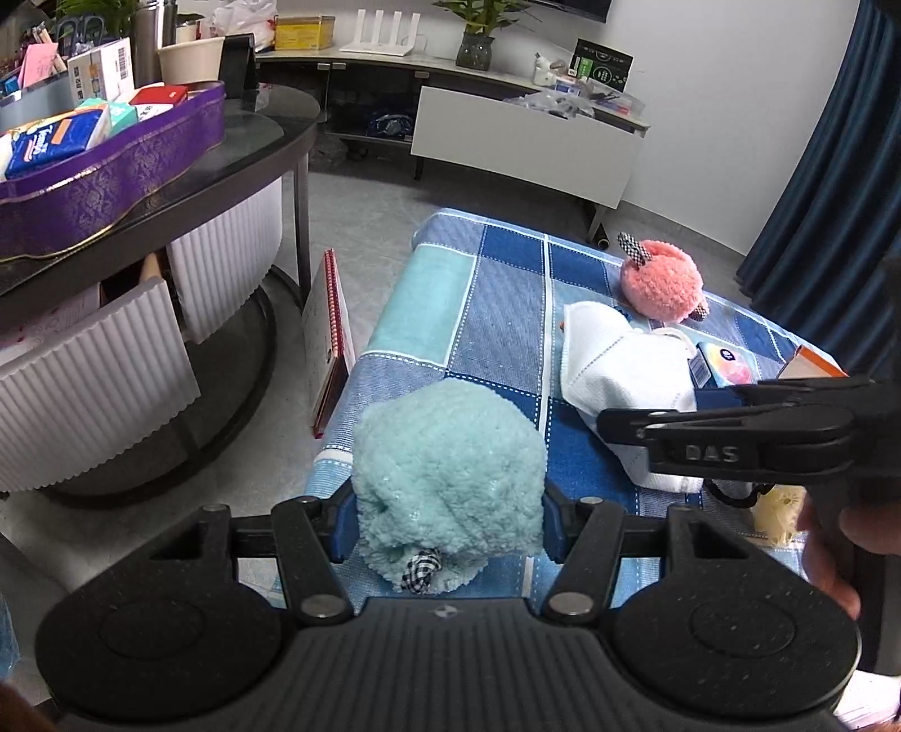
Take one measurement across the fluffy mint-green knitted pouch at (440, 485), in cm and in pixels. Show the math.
True size ≈ 5.6 cm
Edges: (351, 481), (543, 491)
Size in pixels = √((543 − 351)² + (491 − 481)²) = 192 px
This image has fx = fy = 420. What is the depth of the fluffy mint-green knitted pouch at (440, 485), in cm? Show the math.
Depth = focal length × true size / size in pixels = 420 × 5.6 / 192 = 12.2 cm
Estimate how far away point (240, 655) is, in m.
0.044
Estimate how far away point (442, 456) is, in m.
0.114
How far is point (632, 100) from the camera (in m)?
1.018
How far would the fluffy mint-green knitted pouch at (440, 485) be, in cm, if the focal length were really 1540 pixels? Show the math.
Depth = focal length × true size / size in pixels = 1540 × 5.6 / 192 = 44.9 cm
